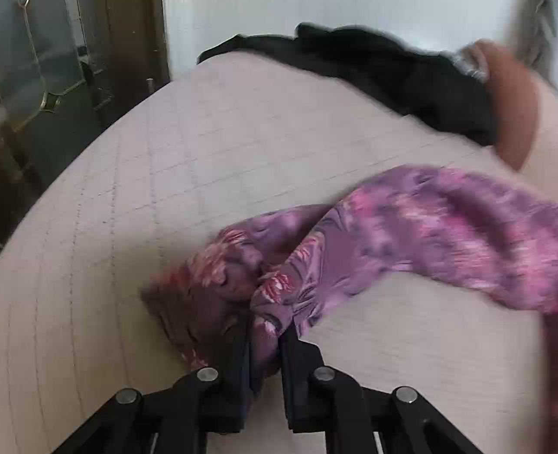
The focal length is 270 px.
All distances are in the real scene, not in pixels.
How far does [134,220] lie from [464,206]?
0.274 m

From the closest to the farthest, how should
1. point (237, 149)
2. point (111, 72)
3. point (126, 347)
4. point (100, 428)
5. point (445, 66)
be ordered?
point (100, 428), point (126, 347), point (237, 149), point (445, 66), point (111, 72)

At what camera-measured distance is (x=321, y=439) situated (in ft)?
0.362

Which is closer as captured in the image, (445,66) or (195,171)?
(195,171)

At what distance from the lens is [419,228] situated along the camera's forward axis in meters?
0.183

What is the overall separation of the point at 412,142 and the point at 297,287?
10.89 inches

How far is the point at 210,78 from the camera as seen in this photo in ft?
1.173

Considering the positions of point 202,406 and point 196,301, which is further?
point 196,301

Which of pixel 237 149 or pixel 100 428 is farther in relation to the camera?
pixel 237 149

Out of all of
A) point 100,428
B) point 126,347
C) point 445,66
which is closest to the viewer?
point 100,428

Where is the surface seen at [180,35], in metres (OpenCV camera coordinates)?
(-0.288, -0.598, 0.627)

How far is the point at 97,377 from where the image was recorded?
0.375 ft

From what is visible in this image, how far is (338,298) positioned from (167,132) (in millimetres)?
239

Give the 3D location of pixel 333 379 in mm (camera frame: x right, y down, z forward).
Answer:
(17, 45, 70)

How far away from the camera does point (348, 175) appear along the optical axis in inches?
9.46

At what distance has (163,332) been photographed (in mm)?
139

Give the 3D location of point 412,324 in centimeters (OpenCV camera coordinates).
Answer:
(9.2, 6.4, 15.8)

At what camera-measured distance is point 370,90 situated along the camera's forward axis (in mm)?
341

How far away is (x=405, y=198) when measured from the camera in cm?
19.8

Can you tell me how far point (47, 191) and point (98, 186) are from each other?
75mm

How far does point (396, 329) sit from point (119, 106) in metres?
0.749

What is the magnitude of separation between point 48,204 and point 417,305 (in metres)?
0.335

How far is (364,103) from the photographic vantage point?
344mm
